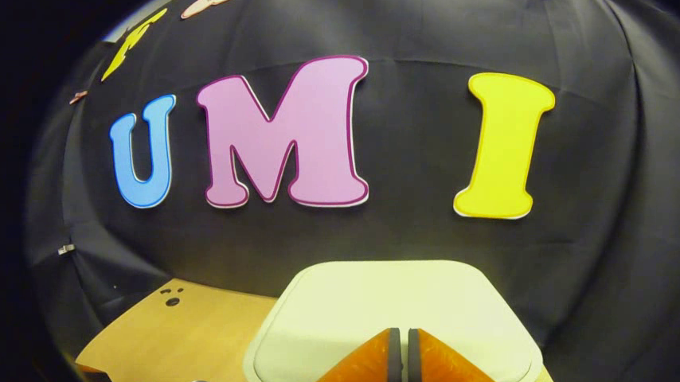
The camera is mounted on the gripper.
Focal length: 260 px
Input: How much distance separates the camera from the surface at <199, 206>?
A. 56.0cm
B. 79.8cm
C. 113.6cm
Output: A. 56.0cm
Input: is the bin lid at <369, 306> closer than 10cm to the camera
A. Yes
B. No
Output: B. No
Input: camera to the surface at <458, 159> distance pls
A. 62.2cm
B. 26.1cm
C. 40.3cm
D. 16.9cm
Output: C. 40.3cm
Input: distance from camera to the surface at <572, 192>?
A. 22.6cm
B. 9.0cm
C. 14.3cm
D. 35.6cm
Output: D. 35.6cm
Input: Depth of the surface at <488, 362> from the viewer?
A. 6.6cm
B. 4.2cm
C. 10.4cm
Output: C. 10.4cm
Input: Give me the range from the camera to the surface at <414, 257>.
A. 70.3cm
B. 48.6cm
Output: B. 48.6cm
Input: I want to know how far the bin lid at <369, 306> is from the surface at <488, 362>.
A. 18.6cm
B. 48.4cm
C. 11.6cm
D. 30.0cm
Output: C. 11.6cm
